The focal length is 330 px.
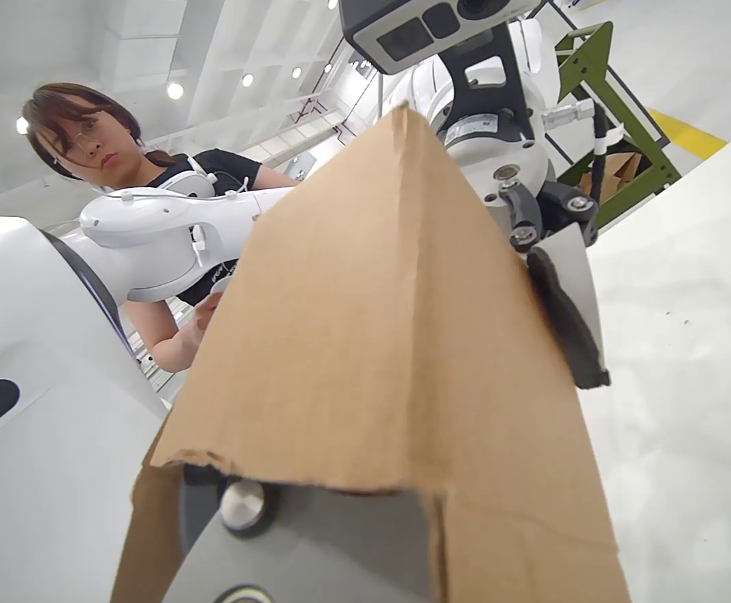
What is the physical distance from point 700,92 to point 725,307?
65.69 inches

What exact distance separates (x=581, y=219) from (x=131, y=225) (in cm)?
42.8

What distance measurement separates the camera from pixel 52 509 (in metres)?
0.241

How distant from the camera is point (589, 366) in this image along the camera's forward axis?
9.8cm

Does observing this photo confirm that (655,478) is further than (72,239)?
No

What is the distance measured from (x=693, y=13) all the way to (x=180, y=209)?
2822 millimetres

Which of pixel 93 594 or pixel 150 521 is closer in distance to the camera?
pixel 150 521

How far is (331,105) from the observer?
202.25 inches

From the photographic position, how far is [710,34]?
124.4 centimetres

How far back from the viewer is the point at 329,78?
4.972 m

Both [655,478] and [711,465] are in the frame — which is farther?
[655,478]

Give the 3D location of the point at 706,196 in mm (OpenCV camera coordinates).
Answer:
(398, -121, 326)

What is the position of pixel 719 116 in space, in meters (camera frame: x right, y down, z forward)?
(1.327, -0.686, 0.992)

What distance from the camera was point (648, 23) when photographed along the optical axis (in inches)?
73.01

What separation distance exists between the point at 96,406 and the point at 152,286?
171mm

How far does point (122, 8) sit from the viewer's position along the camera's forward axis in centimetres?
283.3

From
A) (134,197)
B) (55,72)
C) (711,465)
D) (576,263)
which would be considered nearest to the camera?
(576,263)

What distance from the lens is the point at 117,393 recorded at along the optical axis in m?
0.290

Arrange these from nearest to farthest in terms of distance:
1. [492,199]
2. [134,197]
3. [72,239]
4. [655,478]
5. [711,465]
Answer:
[492,199], [711,465], [655,478], [72,239], [134,197]

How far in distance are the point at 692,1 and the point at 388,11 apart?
9.819 ft

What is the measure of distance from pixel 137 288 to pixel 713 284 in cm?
62.0

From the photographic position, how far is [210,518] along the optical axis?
0.210 ft

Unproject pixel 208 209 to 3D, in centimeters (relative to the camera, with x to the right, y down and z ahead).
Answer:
(-20.2, -11.6, 41.4)
